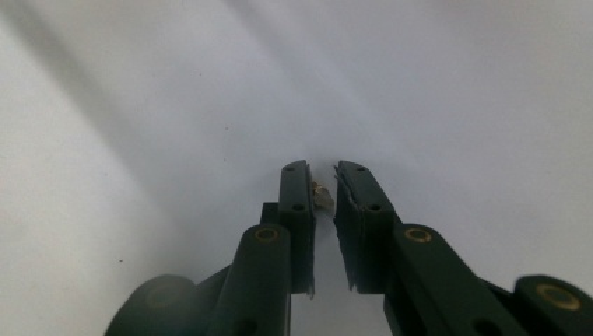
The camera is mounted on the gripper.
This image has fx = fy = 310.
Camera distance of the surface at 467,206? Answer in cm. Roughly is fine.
I'd say 11 cm.
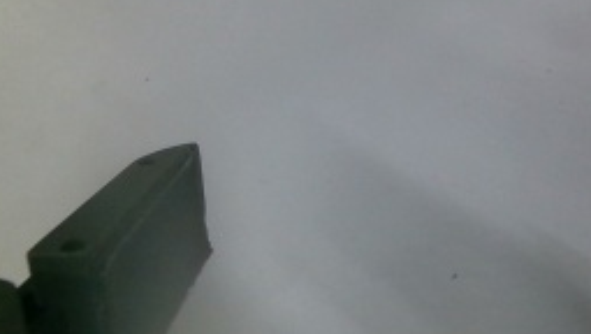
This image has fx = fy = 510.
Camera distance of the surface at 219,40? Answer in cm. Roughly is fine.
I'd say 19 cm.
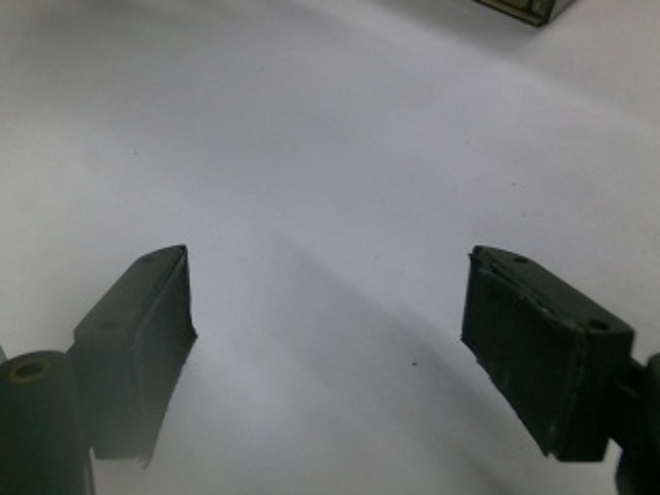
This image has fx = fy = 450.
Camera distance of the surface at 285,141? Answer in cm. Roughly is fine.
I'd say 17 cm.
